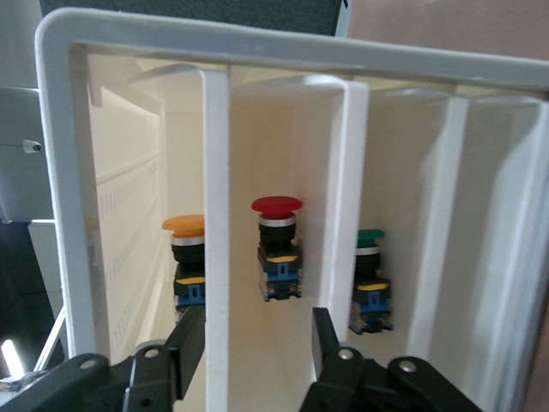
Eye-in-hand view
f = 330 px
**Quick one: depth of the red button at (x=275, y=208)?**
251mm

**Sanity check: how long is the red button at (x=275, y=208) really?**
36mm

